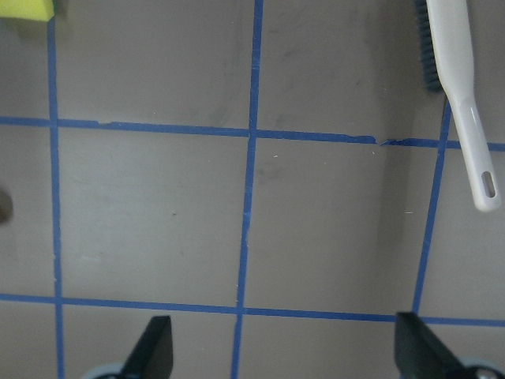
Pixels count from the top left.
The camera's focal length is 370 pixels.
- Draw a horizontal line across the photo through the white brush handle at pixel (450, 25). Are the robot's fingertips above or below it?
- The robot's fingertips appear below the white brush handle at pixel (450, 25) in the photo.
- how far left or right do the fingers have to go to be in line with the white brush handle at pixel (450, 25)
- 6.5 inches to the right or so.
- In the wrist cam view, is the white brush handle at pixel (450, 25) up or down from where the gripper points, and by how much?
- About 7.5 inches up.
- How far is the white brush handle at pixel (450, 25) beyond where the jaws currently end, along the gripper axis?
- Roughly 7.7 inches ahead of the tips.
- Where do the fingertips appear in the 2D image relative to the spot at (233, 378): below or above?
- In the 2D image, the fingertips are above the spot at (233, 378).
